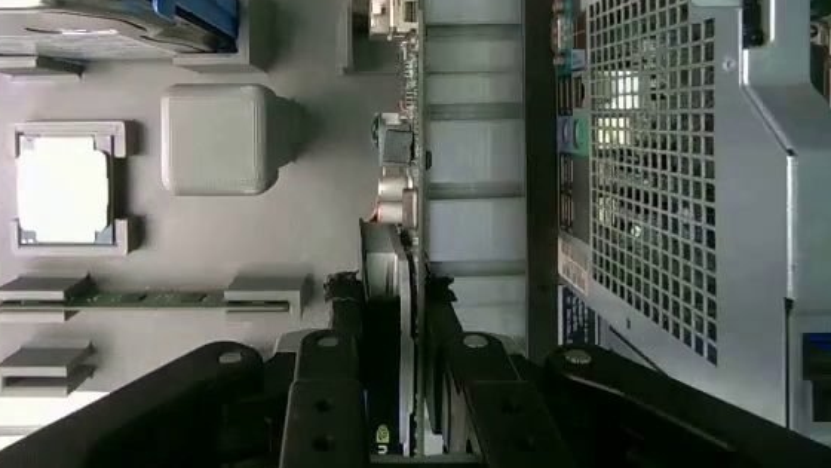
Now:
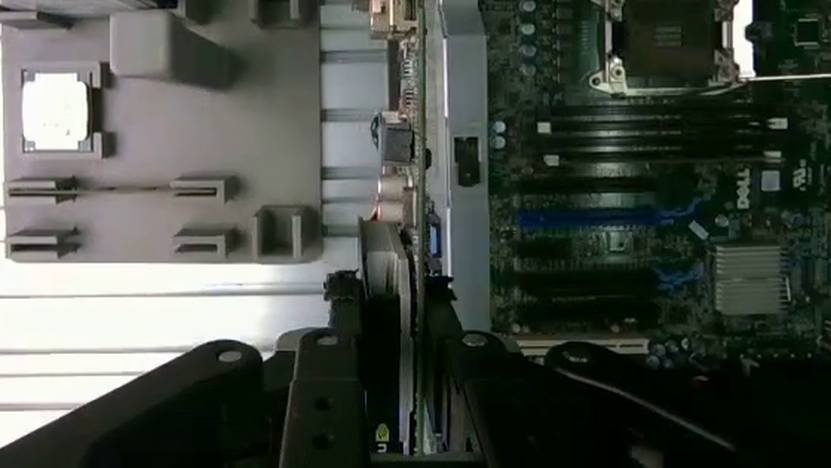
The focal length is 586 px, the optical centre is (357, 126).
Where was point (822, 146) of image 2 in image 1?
out of view
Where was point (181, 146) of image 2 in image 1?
[236, 235]
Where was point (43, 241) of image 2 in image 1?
[48, 373]
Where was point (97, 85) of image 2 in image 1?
[121, 153]
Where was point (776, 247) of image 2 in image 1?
out of view
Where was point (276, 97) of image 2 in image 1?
[366, 168]
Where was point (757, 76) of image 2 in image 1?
out of view
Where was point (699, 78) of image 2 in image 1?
out of view
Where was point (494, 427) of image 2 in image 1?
on the gripper
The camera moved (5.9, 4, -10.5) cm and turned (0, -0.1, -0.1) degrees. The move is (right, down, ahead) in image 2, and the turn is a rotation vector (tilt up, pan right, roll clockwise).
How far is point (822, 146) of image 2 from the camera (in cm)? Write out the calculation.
Same point in image 1: out of view, so can't triangulate
Depth by eye: about 37.2 cm
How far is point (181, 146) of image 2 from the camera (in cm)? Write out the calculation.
Same point in image 1: (236, 235)
Lens distortion: small
With the camera's turn undone = (236, 235) rotated by (0, 0.1, 0.1) degrees = (237, 235)
Parallax in y = 235 - 146 = 89 px
Pixels from centre = 235 - 126 = 109 px
Depth = (focal length * move down - pixels from centre * move ahead) / parallax = (586 * 4 - 109 * (-10.5)) / 89 = (2344 - (-1144.5)) / 89 = 3488.5 / 89 = 39.2 cm
